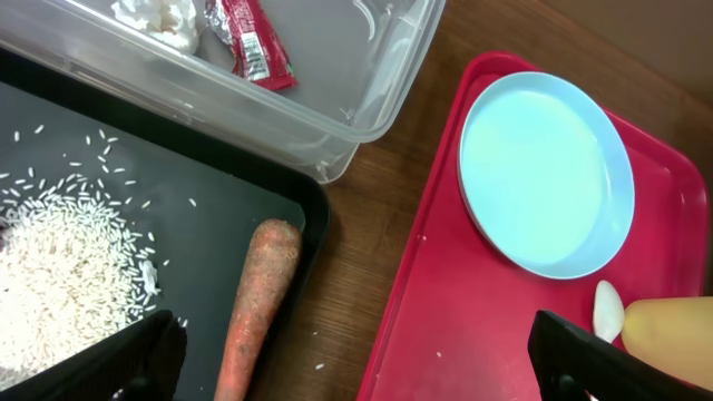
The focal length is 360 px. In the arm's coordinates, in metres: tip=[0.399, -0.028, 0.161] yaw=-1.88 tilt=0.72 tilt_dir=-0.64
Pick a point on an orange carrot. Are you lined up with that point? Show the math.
Orange carrot: at (256, 295)
Going straight down, the gripper lands at: (290, 299)
Offset right in the picture ~ -0.022 m
Offset up in the picture ~ 0.002 m
Picture right, in the arm's axes = (cos(yaw), sin(yaw)) = (cos(-1.88), sin(-1.88)) = (-0.304, -0.953)
Picture up, in the arm's axes = (-sin(yaw), cos(yaw)) = (0.953, -0.304)
Move = offset right * picture right + offset up * picture up = -0.022 * (-0.304, -0.953) + 0.002 * (0.953, -0.304) = (0.009, 0.020) m
Goal = tip + move = (0.399, -0.028) + (0.009, 0.020) = (0.408, -0.008) m
Length of the move = sqrt(0.009**2 + 0.020**2) = 0.022 m
Lined up (within 0.02 m)? 0.022 >= 0.02, so no
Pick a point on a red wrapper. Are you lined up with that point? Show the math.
Red wrapper: at (251, 45)
Going straight down, the gripper lands at: (290, 299)
Offset right in the picture ~ -0.038 m
Offset up in the picture ~ 0.183 m
Picture right, in the arm's axes = (cos(yaw), sin(yaw)) = (cos(-1.88), sin(-1.88)) = (-0.304, -0.953)
Picture up, in the arm's axes = (-sin(yaw), cos(yaw)) = (0.953, -0.304)
Move = offset right * picture right + offset up * picture up = -0.038 * (-0.304, -0.953) + 0.183 * (0.953, -0.304) = (0.186, -0.019) m
Goal = tip + move = (0.399, -0.028) + (0.186, -0.019) = (0.585, -0.047) m
Length of the move = sqrt(0.186**2 + (-0.019)**2) = 0.187 m
Lined up (within 0.02 m)? 0.187 >= 0.02, so no
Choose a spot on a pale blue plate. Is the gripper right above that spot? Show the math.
Pale blue plate: at (547, 173)
Going straight down, the gripper lands at: (290, 299)
Offset right in the picture ~ 0.237 m
Offset up in the picture ~ 0.113 m
Picture right, in the arm's axes = (cos(yaw), sin(yaw)) = (cos(-1.88), sin(-1.88)) = (-0.304, -0.953)
Picture up, in the arm's axes = (-sin(yaw), cos(yaw)) = (0.953, -0.304)
Move = offset right * picture right + offset up * picture up = 0.237 * (-0.304, -0.953) + 0.113 * (0.953, -0.304) = (0.036, -0.260) m
Goal = tip + move = (0.399, -0.028) + (0.036, -0.260) = (0.435, -0.288) m
Length of the move = sqrt(0.036**2 + (-0.260)**2) = 0.262 m
Lined up (within 0.02 m)? 0.262 >= 0.02, so no
